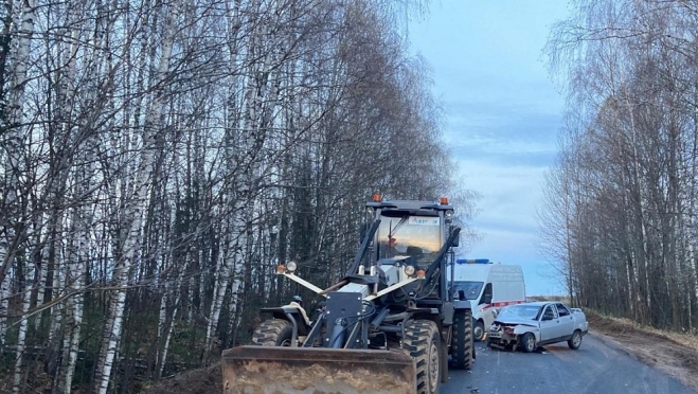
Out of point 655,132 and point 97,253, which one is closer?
point 97,253

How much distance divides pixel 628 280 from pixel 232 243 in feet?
97.2

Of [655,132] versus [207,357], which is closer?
[207,357]

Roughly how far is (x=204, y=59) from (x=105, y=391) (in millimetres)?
4483

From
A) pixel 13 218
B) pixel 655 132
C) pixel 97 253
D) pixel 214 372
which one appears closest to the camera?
pixel 13 218

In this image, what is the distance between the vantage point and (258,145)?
35.7 feet

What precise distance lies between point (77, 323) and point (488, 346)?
580 inches

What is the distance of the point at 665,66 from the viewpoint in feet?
55.7

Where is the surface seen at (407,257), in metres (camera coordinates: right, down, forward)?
(1.04, 1.08, 13.35)

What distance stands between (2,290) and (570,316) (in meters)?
19.0

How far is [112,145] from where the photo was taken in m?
8.88

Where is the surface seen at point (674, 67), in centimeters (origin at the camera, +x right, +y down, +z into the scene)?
(737, -294, 1698)

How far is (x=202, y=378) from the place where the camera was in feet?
39.2

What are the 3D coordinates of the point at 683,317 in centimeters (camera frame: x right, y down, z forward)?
(1472, 529, 3297)

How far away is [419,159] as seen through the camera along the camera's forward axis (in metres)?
33.0

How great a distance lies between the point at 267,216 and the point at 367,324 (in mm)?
4958

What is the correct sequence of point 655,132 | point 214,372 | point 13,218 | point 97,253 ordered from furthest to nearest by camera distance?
point 655,132 > point 214,372 > point 97,253 > point 13,218

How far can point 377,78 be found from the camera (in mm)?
20844

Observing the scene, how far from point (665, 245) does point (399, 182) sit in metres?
13.5

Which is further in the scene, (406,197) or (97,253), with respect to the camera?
(406,197)

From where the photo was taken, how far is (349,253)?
2203cm

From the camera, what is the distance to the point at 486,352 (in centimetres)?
2062

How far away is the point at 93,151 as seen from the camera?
7.68m
